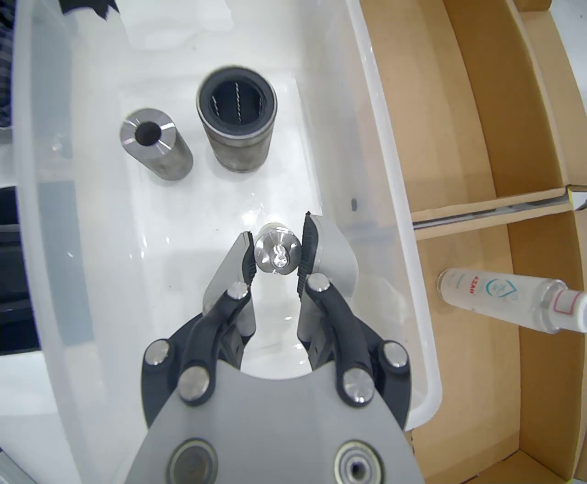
How far back from the lens is the bin wall located at column 390, row 184 (cm)?

12.2 cm.

At which pixel can you see the small white bottle, and how far away, in cm?

column 505, row 298, 16.0 cm

